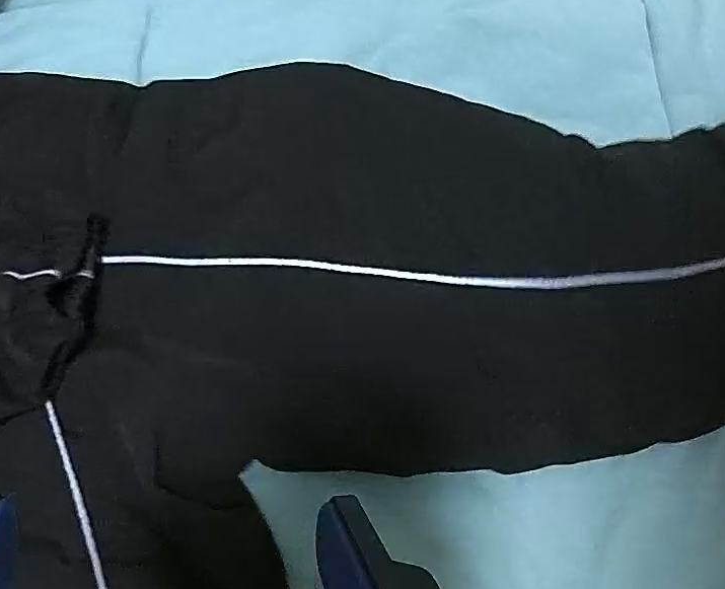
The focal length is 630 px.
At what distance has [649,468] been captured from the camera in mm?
307

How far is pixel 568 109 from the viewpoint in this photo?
15.06 inches

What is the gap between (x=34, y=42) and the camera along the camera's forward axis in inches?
15.70

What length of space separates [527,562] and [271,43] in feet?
1.19

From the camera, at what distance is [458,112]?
1.182 ft

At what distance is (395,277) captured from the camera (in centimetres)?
31.6

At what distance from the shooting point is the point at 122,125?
0.35 meters

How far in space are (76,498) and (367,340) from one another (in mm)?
158

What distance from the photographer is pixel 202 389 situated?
276 mm

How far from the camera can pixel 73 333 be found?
0.28 m

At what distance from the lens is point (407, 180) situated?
0.34 m

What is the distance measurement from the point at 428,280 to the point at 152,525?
180 millimetres

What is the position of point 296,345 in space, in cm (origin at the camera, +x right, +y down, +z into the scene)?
(-3.1, 2.4, 29.2)

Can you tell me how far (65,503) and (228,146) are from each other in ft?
0.69

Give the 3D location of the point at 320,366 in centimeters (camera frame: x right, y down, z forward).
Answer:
(-1.9, 3.4, 29.0)

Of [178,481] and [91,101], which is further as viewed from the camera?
[91,101]

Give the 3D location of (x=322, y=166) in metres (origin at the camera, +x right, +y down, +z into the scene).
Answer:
(-0.020, -0.069, 0.333)

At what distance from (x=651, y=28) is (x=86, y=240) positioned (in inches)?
15.87

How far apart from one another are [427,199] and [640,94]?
0.18 meters

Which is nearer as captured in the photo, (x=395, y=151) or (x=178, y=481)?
(x=178, y=481)
